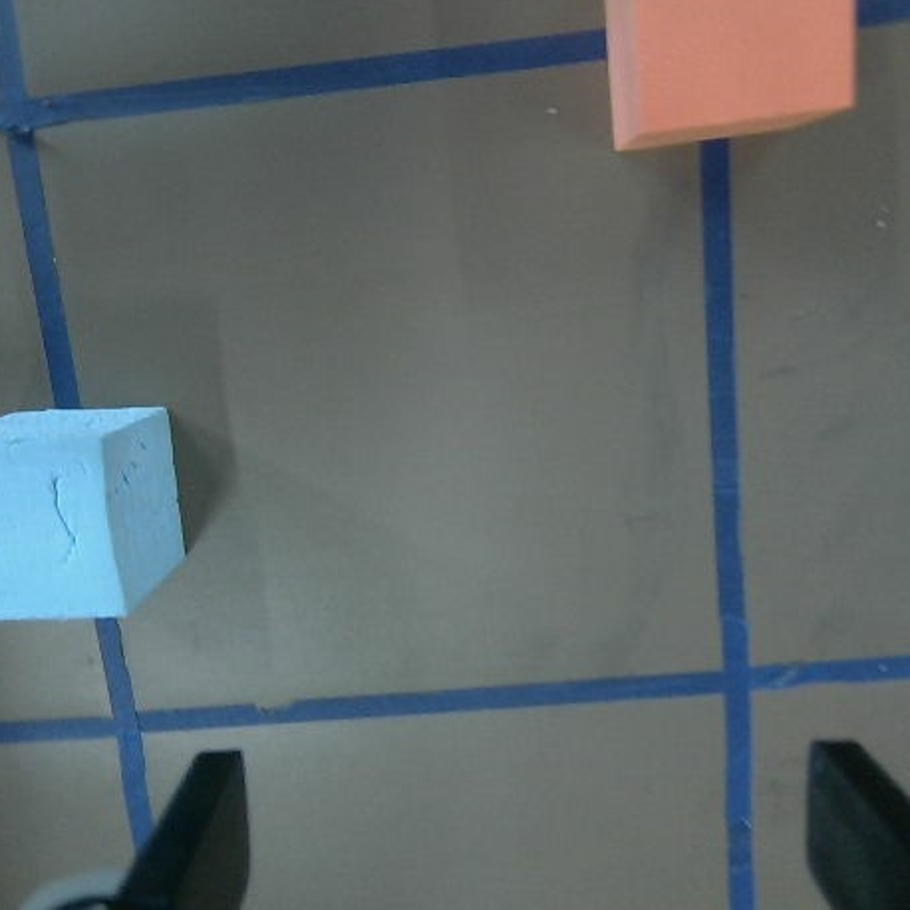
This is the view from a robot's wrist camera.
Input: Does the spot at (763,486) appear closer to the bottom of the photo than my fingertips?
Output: No
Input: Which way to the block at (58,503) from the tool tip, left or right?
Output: Left
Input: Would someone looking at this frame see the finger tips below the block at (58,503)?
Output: Yes
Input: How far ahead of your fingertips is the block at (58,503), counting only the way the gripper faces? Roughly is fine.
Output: ~0.14 meters
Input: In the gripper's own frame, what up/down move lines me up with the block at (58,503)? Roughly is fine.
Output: 0.02 meters up
